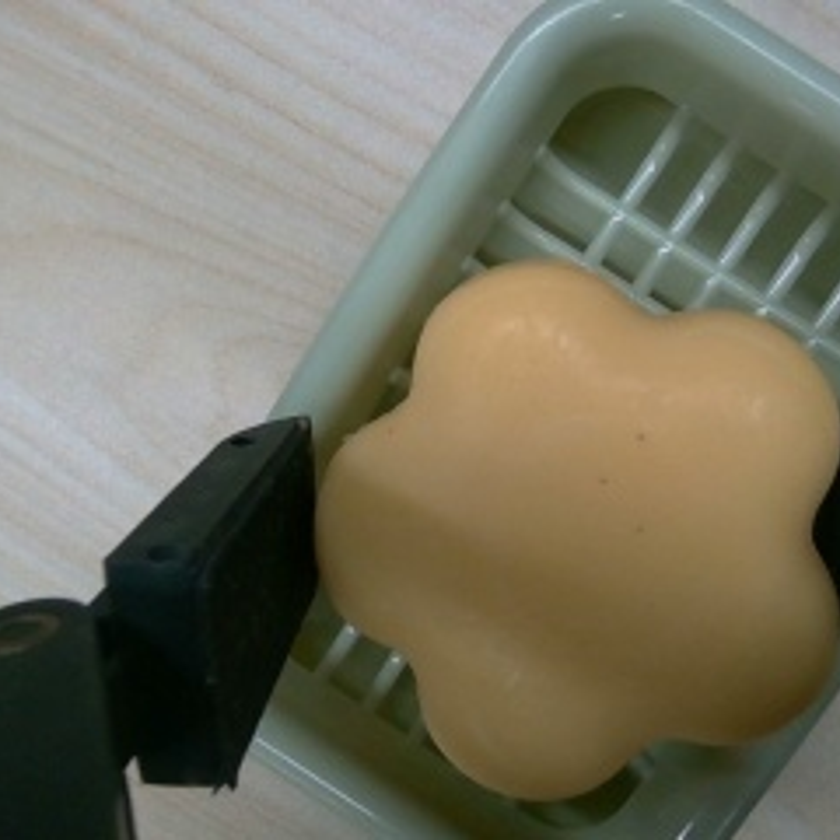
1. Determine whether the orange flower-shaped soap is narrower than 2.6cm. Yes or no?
No.
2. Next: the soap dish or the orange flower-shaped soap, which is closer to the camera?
The orange flower-shaped soap.
